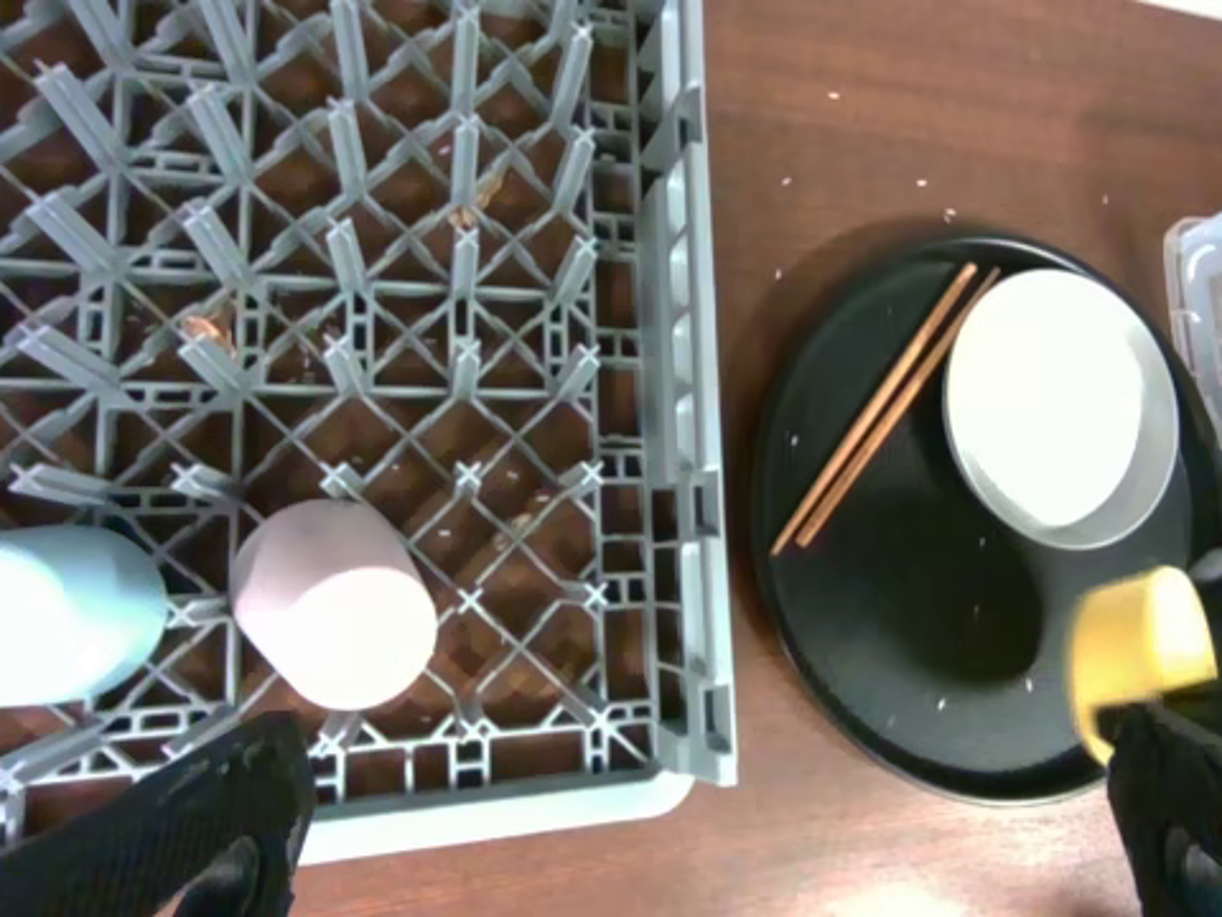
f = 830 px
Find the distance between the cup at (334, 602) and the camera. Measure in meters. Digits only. 0.309
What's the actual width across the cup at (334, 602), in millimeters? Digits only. 88
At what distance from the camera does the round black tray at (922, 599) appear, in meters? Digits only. 0.514
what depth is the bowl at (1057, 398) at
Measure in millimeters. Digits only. 563
